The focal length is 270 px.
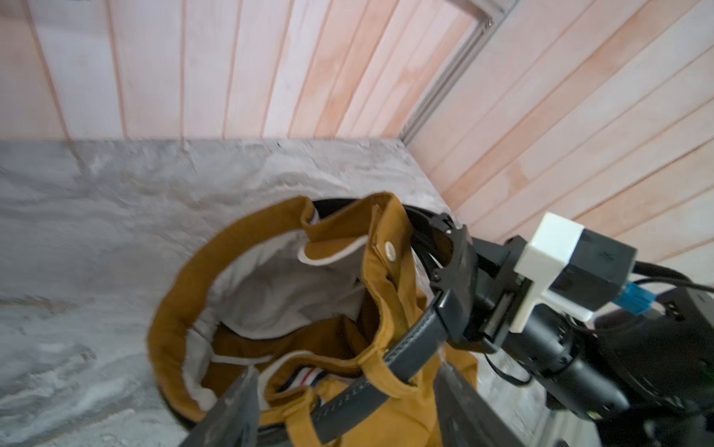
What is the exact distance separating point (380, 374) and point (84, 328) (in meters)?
0.320

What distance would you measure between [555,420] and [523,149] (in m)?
0.536

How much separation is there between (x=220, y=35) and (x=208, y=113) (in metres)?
0.119

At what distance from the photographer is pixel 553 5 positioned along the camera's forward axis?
56.5cm

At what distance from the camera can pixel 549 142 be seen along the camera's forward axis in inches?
24.42

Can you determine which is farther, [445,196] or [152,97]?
[445,196]

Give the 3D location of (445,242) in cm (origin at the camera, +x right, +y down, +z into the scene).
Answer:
(7.0, 1.4, 21.6)

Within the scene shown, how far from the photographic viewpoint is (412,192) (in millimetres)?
694

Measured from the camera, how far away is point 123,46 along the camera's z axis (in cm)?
31.1

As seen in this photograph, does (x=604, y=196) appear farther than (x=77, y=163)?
Yes

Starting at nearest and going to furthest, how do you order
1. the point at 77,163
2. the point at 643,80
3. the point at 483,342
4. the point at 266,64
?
the point at 483,342, the point at 77,163, the point at 266,64, the point at 643,80

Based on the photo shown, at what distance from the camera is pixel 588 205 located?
1.973 ft

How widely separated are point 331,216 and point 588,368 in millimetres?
232

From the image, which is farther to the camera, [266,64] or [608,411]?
[266,64]

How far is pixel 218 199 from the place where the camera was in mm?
418

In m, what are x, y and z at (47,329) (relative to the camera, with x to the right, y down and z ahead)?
(-0.310, 0.099, 0.256)

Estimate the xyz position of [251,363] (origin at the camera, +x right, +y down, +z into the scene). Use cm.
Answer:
(-11.6, 14.4, 29.0)

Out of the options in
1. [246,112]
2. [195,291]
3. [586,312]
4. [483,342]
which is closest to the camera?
[586,312]

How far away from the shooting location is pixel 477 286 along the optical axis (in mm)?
207

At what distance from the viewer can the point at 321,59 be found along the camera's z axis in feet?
1.592

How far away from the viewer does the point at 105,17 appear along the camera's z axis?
0.283 m

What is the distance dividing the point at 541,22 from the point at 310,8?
50.6 cm

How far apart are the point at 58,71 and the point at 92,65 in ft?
0.107
